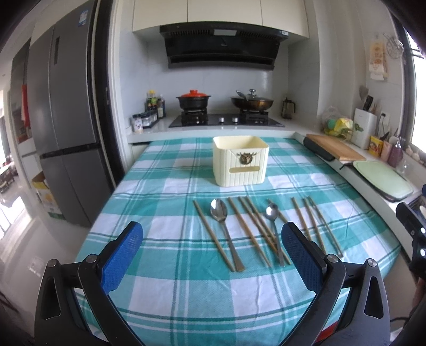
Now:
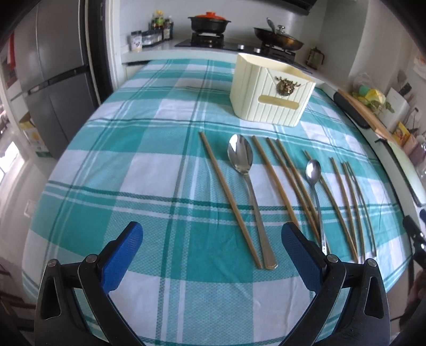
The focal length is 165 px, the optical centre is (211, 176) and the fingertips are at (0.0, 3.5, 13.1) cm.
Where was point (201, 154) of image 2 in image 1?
[194, 214]
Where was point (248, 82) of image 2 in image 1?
[220, 161]
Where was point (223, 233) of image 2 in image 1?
[210, 254]
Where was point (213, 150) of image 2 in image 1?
[202, 210]
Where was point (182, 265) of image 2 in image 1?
[186, 272]
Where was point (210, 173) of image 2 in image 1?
[201, 224]
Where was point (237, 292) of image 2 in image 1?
[220, 285]
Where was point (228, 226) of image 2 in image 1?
[212, 251]
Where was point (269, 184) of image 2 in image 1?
[239, 225]
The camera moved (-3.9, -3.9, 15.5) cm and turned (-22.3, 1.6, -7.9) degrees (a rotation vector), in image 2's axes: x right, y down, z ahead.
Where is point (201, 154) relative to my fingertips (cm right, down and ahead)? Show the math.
Same point in image 1: (194, 214)
Lens distortion: small
Without the rotation = (194, 214) rotated by (22.3, -1.6, 7.9) degrees = (189, 146)
Disparity in x = 189 - 201 = -12 px
Pixels from centre = 189 - 211 = -22 px
Depth = (focal length × move right - pixels from centre × move ahead) / disparity = (165 × (-3.9) - (-22) × 15.5) / (-12) = (-643.5 - (-341)) / (-12) = -302.5 / (-12) = 25.2 cm
Right of the camera = (x - centre x) × depth / focal length = (201 - 211) × 25.2 / 165 = -1.5 cm
Down from the camera = (y - centre y) × depth / focal length = (154 - 176) × 25.2 / 165 = -3.4 cm
Offset = (right, down, depth) - fingertips = (-1.5, -3.4, 25.2) - (0.0, 3.5, 13.1) = (-1.5, -6.9, 12.1) cm
Between the fingers? no
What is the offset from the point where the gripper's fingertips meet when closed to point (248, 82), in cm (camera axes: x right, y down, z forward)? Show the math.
Same point in image 1: (220, 161)
Lens distortion: too large to triangulate
Estimated depth ≈ 26.9 cm
Right of the camera ≈ 7.0 cm
Down from the camera ≈ -17.6 cm
Offset = (right, down, depth) - fingertips = (7.0, -17.6, 26.9) - (0.0, 3.5, 13.1) = (7.0, -21.1, 13.8) cm
Between the fingers? no
